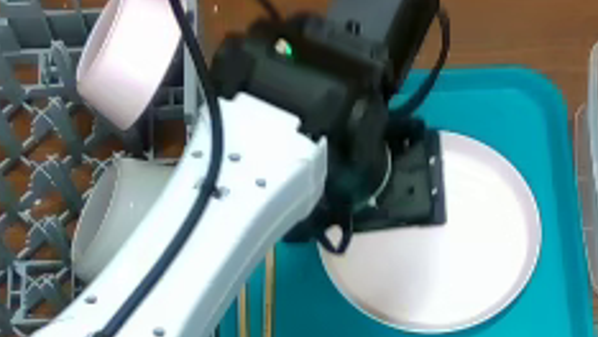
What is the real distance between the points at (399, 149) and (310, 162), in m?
0.204
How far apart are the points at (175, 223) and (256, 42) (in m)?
0.116
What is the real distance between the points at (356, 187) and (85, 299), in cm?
23.7
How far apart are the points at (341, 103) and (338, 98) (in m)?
0.003
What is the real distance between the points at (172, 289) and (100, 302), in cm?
3.1
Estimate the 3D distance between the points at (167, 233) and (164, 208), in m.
0.016
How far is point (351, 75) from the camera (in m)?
0.574
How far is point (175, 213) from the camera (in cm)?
52.9
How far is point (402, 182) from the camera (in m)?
0.746
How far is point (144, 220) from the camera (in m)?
0.529
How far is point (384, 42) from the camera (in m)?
0.643
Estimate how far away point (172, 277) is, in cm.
51.2
